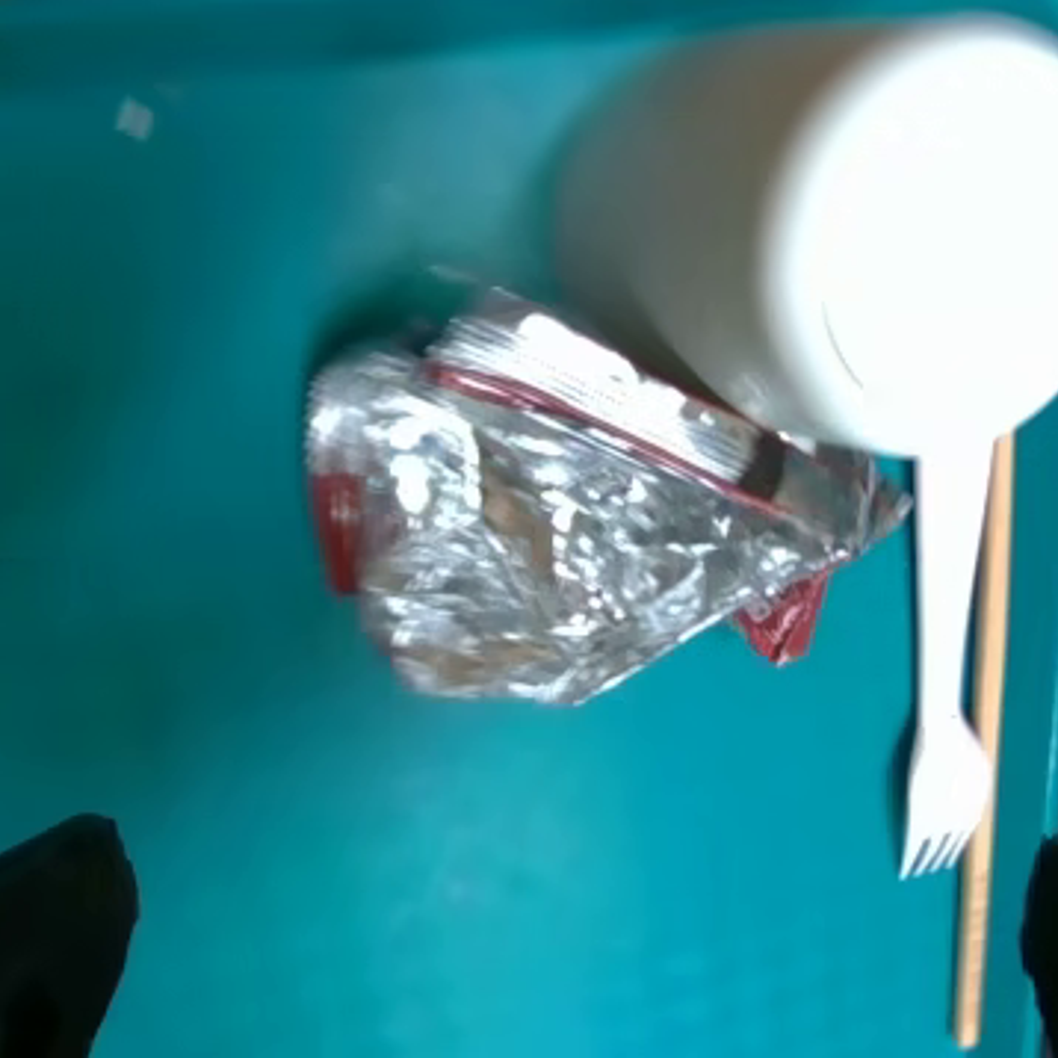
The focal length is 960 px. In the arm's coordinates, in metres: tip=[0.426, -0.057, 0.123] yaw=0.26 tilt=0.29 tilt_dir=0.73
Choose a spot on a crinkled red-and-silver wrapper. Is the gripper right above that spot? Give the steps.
Crinkled red-and-silver wrapper: at (562, 512)
Where the gripper would land: (462, 572)
Gap right in the image ≈ 0.018 m
Gap up in the image ≈ 0.010 m
Image right, in the arm's axes = (cos(yaw), sin(yaw)) = (cos(0.26), sin(0.26)) = (0.966, 0.257)
Image up, in the arm's axes = (-sin(yaw), cos(yaw)) = (-0.257, 0.966)
Move = gap right × image right + gap up × image up = 0.018 × (0.966, 0.257) + 0.010 × (-0.257, 0.966) = (0.015, 0.014) m
New position = tip + move = (0.426, -0.057) + (0.015, 0.014) = (0.441, -0.043) m
Distance to move = √(0.015² + 0.014²) = 0.021 m
Lined up (within 0.02 m)? 0.021 ≥ 0.02, so no
